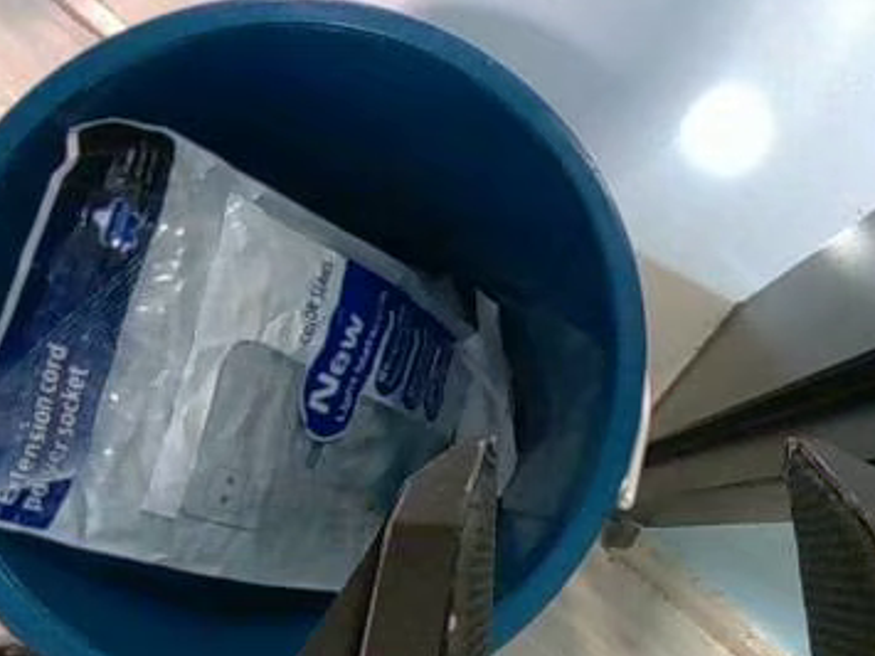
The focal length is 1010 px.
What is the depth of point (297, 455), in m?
0.517
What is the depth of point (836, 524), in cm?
9.7
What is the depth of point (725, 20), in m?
0.787
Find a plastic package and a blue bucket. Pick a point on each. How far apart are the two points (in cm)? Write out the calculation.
Plastic package: at (218, 388), depth: about 46.3 cm
Blue bucket: at (587, 289), depth: about 46.4 cm
Difference across the image: about 17.5 cm
Depth difference = 46.4 - 46.3 = 0.1 cm
Total distance = sqrt(difference across the image^2 + depth difference^2) = sqrt(17.5^2 + 0.1^2) = 17.5 cm
